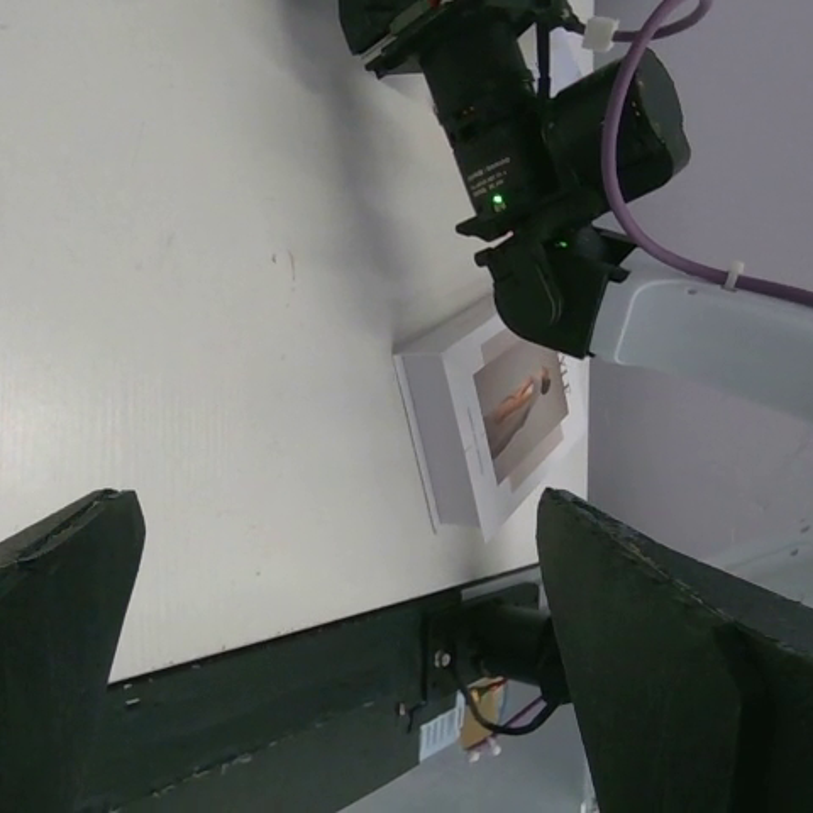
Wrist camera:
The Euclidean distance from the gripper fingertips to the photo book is 17.6 in.
